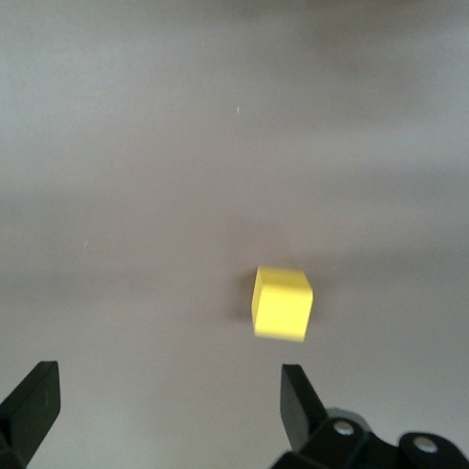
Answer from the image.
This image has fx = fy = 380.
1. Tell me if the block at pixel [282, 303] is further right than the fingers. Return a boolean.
True
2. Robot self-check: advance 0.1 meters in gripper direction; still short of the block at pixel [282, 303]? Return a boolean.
True
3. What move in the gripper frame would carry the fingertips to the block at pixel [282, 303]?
Right: 0.093 meters / down: 0.028 meters / forward: 0.195 meters
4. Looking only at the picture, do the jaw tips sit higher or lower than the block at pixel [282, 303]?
Lower
